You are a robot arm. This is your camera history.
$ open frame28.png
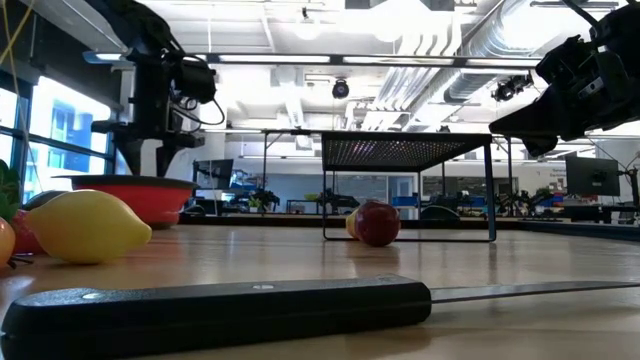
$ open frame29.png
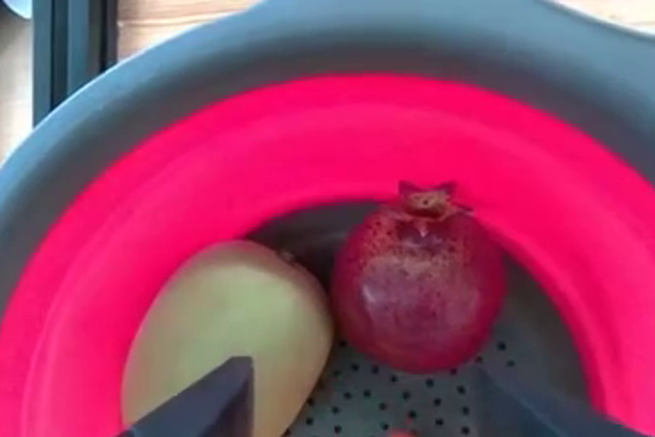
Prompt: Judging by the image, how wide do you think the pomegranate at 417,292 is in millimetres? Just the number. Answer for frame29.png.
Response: 46

